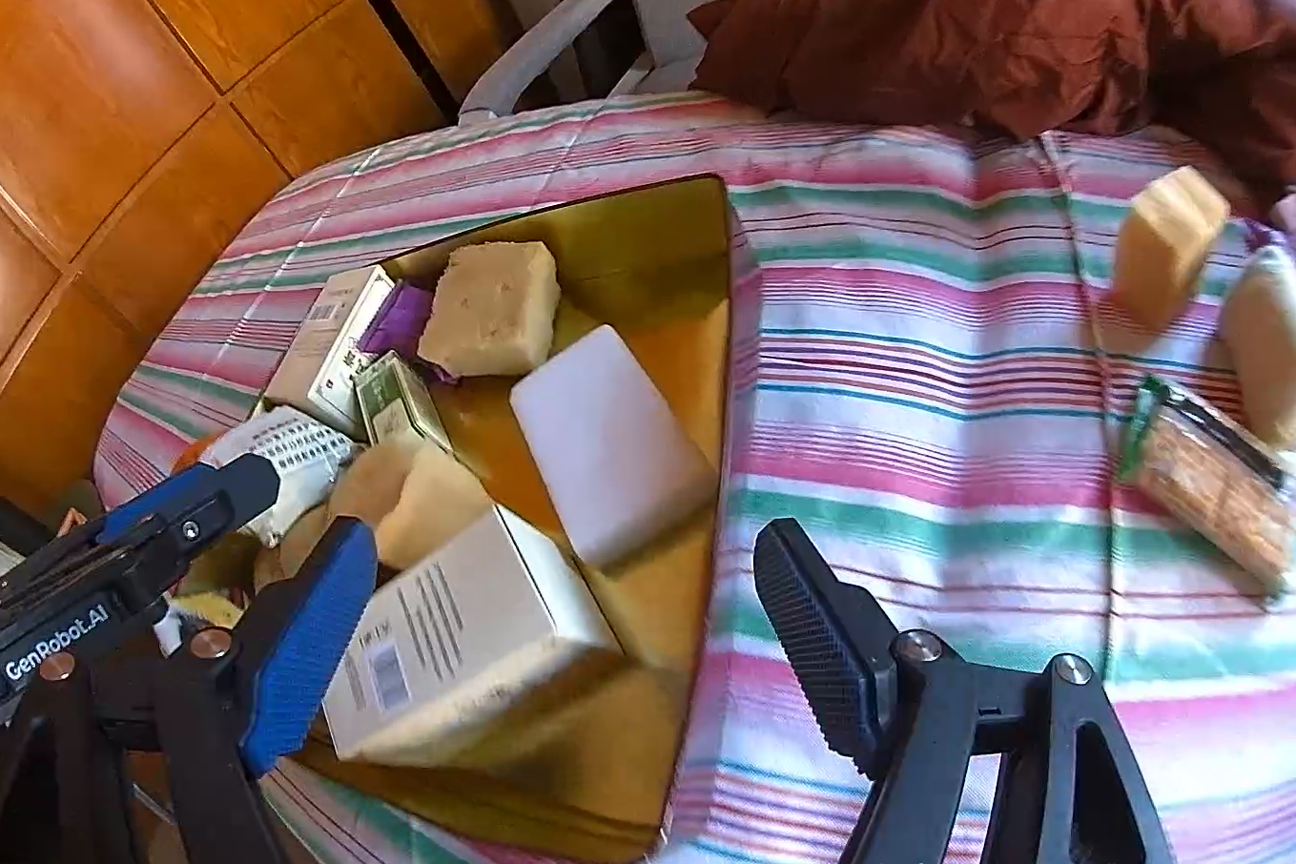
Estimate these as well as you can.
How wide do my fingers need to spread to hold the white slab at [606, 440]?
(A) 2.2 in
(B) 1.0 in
A
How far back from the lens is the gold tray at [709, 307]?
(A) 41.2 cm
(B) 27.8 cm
B
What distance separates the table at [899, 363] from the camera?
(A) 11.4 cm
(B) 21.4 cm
B
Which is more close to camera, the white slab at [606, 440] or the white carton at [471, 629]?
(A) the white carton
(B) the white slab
A
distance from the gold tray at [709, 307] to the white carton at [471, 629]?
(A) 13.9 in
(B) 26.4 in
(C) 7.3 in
C
